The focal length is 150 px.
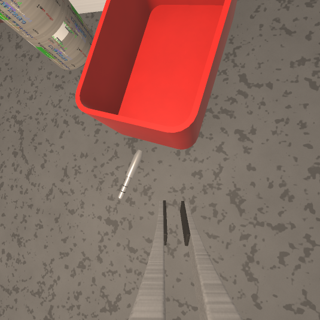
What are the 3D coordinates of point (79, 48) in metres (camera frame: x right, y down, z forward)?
(-0.112, -0.154, 0.217)

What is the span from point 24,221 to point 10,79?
249mm

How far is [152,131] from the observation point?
13.3cm

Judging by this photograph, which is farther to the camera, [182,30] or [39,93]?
[39,93]

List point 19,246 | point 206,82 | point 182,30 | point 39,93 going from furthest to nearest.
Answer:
point 39,93
point 19,246
point 182,30
point 206,82

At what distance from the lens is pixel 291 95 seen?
0.547 feet

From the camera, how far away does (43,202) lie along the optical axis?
22.9 centimetres

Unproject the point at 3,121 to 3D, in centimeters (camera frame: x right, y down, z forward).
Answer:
(-27.2, -6.7, 27.0)

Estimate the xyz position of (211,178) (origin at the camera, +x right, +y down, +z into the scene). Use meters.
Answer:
(0.059, 0.021, 0.176)

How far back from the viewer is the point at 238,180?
169 mm

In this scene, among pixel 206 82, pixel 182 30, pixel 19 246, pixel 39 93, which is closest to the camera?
pixel 206 82

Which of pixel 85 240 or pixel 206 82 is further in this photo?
pixel 85 240

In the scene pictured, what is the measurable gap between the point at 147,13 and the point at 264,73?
0.570ft

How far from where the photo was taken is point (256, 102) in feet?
0.57

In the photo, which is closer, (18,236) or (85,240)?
(85,240)

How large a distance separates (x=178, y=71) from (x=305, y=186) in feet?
0.62

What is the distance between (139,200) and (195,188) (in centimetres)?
7.2

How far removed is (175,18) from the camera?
0.685ft

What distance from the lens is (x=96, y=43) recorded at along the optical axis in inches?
5.90

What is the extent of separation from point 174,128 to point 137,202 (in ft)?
0.37

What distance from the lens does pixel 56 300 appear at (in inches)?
8.06

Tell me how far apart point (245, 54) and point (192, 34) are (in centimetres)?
7.1

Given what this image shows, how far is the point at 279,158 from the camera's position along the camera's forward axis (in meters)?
0.16
